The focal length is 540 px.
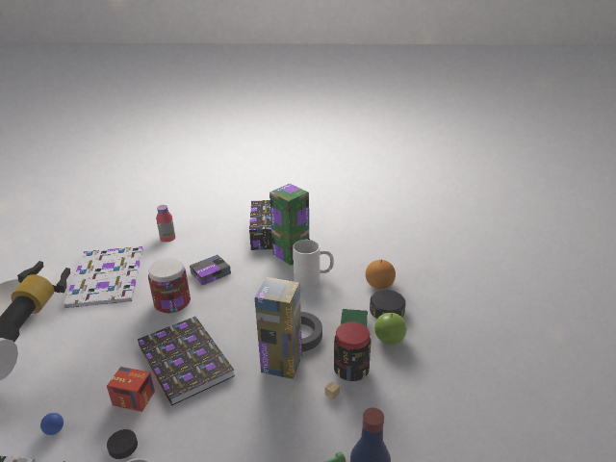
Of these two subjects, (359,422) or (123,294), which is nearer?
(359,422)

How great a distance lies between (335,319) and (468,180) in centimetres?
88.1

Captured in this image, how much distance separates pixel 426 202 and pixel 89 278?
3.433 ft

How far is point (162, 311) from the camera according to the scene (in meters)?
1.295

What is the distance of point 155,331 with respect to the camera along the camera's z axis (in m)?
1.247

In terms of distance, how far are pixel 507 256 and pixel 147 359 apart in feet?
3.216

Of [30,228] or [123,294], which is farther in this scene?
[30,228]

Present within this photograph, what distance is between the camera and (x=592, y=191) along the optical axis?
71.09 inches

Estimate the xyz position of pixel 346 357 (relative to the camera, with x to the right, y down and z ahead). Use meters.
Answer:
(0.078, 0.253, 1.069)

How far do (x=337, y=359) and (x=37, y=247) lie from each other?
0.992 metres

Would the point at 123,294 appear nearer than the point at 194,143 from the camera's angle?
Yes

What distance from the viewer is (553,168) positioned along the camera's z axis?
1.957 metres

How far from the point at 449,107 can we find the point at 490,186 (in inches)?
32.53

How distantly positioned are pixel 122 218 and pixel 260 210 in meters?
0.461

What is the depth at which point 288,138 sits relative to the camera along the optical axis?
224.9cm

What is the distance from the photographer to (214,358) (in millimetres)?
1144

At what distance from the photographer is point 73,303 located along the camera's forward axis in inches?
51.99

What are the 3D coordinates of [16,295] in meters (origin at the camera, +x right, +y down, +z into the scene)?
(-0.610, 0.136, 1.121)

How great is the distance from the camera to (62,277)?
1.190 metres

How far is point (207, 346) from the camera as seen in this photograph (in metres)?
1.176

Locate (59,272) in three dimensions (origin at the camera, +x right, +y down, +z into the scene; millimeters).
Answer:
(-674, 113, 1451)

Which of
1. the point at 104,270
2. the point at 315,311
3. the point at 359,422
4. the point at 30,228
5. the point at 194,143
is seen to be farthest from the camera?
the point at 194,143

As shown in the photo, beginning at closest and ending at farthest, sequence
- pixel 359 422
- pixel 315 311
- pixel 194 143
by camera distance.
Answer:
pixel 359 422
pixel 315 311
pixel 194 143
